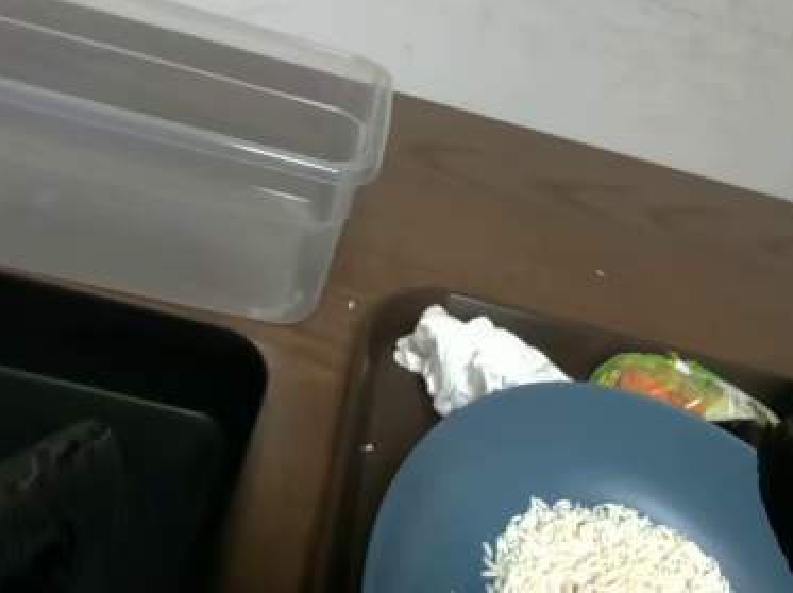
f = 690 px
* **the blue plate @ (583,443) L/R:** Right.
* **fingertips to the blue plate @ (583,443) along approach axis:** 13.8 centimetres.
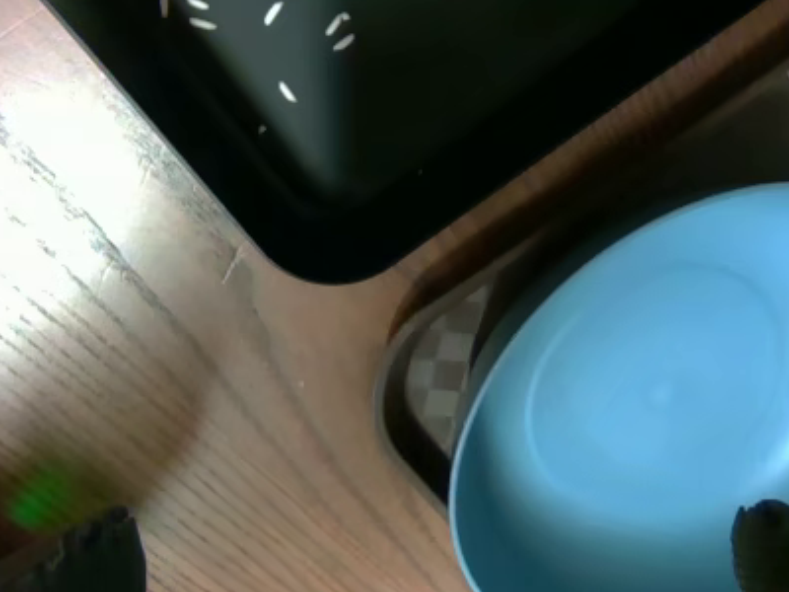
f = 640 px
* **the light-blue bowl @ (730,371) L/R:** Right.
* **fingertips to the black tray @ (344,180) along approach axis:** 13.3 centimetres.
